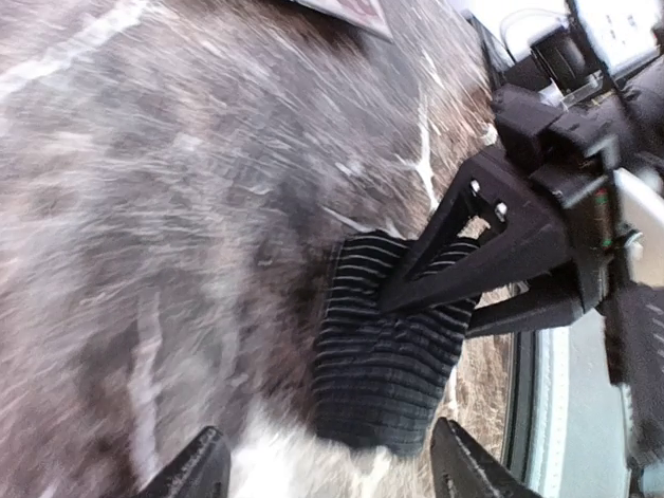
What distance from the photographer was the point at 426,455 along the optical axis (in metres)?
0.174

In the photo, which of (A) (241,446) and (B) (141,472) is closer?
(B) (141,472)

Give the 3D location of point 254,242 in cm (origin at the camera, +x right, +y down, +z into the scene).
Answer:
(-3.4, -0.3, 15.7)

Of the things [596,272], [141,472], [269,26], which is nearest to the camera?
[141,472]

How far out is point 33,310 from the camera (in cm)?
9.6

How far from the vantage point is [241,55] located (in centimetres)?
18.7

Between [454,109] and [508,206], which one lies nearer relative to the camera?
[508,206]

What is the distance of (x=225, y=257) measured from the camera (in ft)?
0.482

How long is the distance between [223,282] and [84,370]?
66 mm

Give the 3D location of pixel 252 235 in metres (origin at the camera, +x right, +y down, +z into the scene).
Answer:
(-0.035, -0.006, 0.157)

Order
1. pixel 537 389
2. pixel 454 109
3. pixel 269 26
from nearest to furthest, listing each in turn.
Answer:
pixel 269 26 → pixel 537 389 → pixel 454 109

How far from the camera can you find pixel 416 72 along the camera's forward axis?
300mm

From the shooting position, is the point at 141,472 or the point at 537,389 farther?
the point at 537,389

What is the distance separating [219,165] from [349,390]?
113mm

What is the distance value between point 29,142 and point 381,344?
0.169 m

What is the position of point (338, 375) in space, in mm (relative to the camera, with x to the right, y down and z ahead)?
(3, 52, 142)

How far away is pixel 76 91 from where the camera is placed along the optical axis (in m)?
0.125

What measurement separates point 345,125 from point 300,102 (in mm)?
32

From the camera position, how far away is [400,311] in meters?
0.145

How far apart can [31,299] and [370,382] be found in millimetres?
131

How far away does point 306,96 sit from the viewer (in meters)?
0.205

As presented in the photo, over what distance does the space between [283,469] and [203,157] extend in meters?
0.141

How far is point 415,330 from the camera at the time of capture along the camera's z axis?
0.142 metres
